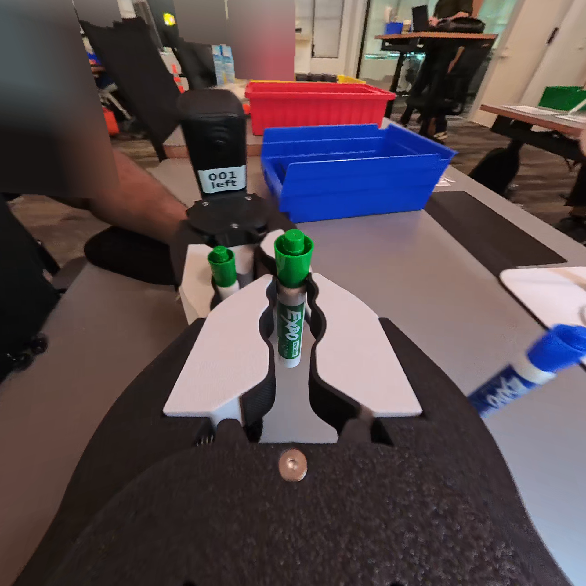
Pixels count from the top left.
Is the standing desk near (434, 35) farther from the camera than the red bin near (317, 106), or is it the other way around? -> the standing desk
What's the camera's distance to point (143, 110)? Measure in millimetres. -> 854 mm
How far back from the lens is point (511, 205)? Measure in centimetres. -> 49.4 cm
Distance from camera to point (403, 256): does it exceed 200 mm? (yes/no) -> yes
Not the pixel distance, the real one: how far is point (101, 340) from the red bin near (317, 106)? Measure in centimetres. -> 77.0 cm
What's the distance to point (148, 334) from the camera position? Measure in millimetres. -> 261 mm
